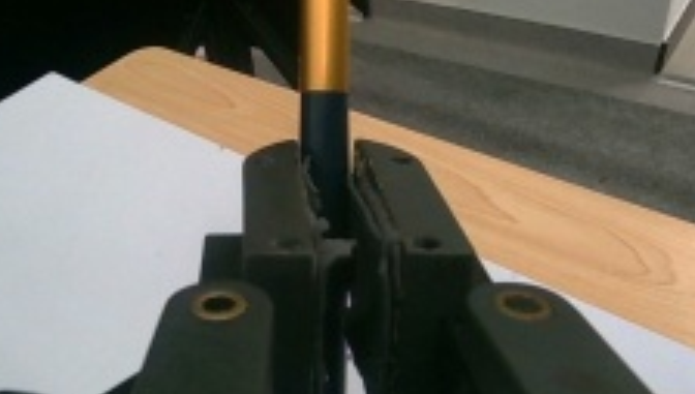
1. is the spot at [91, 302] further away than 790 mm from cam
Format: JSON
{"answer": false}
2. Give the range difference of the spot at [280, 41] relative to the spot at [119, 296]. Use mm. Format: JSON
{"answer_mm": 1169}
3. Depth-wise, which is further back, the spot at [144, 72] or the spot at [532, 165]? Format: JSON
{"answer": "spot at [532, 165]"}
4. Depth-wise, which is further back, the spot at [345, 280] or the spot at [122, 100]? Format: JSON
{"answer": "spot at [122, 100]"}
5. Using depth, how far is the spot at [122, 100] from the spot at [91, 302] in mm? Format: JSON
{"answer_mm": 233}
